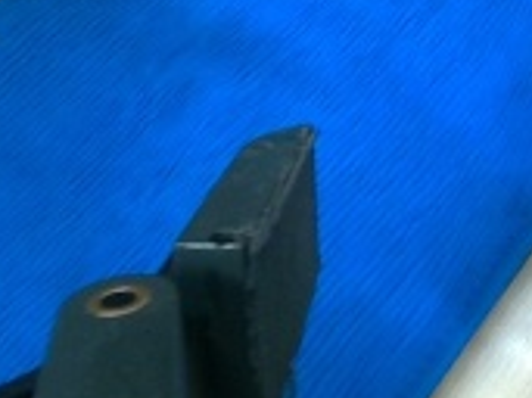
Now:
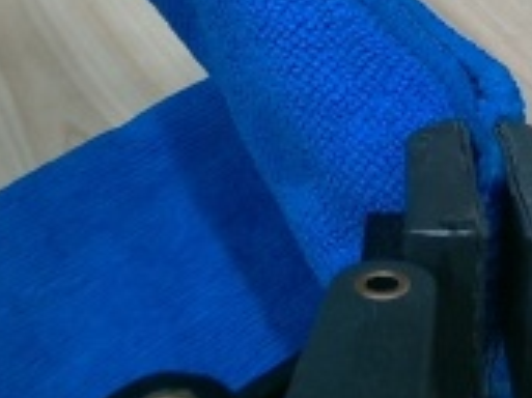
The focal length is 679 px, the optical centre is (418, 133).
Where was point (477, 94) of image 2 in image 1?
moved
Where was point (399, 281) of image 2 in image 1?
on the gripper
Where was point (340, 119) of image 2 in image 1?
moved
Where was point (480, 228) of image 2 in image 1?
on the gripper
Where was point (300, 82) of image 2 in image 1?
moved
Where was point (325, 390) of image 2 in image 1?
on the gripper
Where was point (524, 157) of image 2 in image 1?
on the gripper
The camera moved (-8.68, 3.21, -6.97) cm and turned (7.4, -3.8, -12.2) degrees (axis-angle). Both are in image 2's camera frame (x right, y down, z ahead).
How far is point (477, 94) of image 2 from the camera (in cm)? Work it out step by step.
Match in image 1: it moved, so can't triangulate
Estimated depth ≈ 10.2 cm
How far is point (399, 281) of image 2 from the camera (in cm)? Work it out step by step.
Match in image 1: it moves with the camera, so can't triangulate
Estimated depth ≈ 7.0 cm
